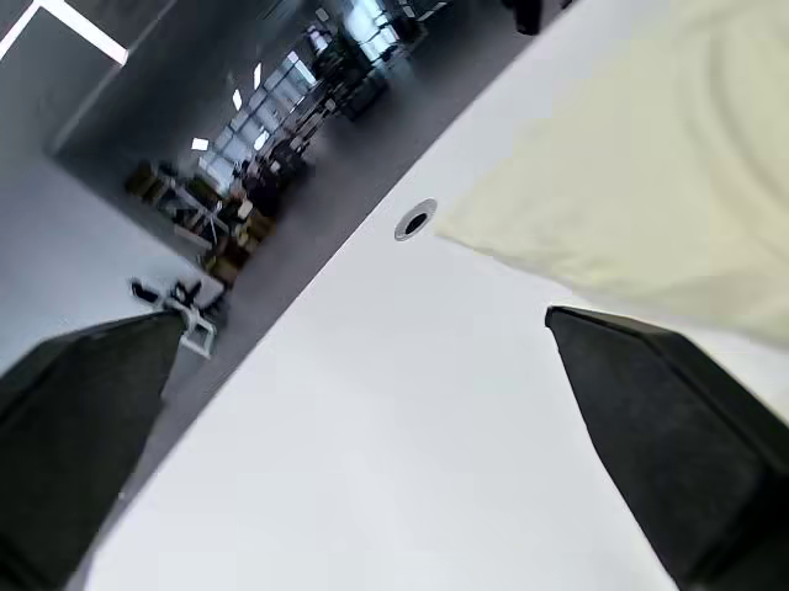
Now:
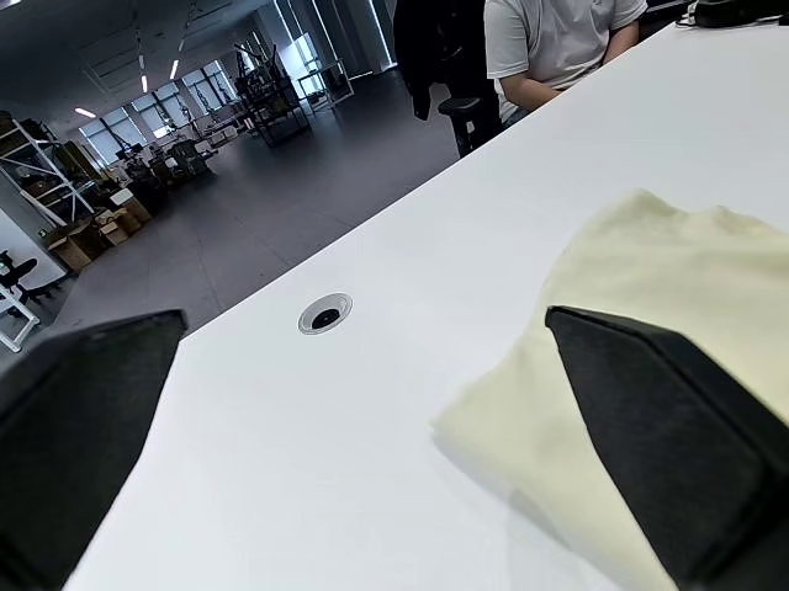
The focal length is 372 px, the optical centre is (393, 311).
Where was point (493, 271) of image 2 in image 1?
[572, 123]
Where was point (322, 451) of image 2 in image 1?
[427, 312]
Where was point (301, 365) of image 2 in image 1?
[402, 264]
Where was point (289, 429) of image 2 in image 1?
[399, 307]
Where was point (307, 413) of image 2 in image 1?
[412, 293]
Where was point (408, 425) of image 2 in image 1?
[496, 271]
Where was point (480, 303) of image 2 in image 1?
[559, 156]
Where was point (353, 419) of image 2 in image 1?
[449, 284]
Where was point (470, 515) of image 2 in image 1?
hidden
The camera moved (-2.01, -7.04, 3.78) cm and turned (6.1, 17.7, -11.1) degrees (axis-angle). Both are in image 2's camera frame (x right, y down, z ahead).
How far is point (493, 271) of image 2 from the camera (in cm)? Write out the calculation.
In image 1: (572, 123)
Lens distortion: small
Corrected for the turn = (572, 123) rotated by (-6.1, -17.7, 11.1) degrees = (466, 208)
Parallax in y = 208 − 271 = -63 px
Pixels from centre = 208 − 311 = -103 px
Depth = (focal length × move down − pixels from centre × move ahead) / parallax = (372 × (-7.04) − (-103) × 3.78) / (-63) = (-2618.88 − (-389.34)) / (-63) = -2229.54 / (-63) = 35.4 cm
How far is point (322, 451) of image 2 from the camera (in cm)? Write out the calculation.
In image 1: (427, 312)
Lens distortion: small
Corrected for the turn = (427, 312) rotated by (-6.1, -17.7, 11.1) degrees = (306, 348)
Parallax in y = 348 − 451 = -103 px
Pixels from centre = 348 − 311 = 37 px
Depth = (focal length × move down − pixels from centre × move ahead) / parallax = (372 × (-7.04) − 37 × 3.78) / (-103) = (-2618.88 − 139.86) / (-103) = -2758.74 / (-103) = 26.8 cm
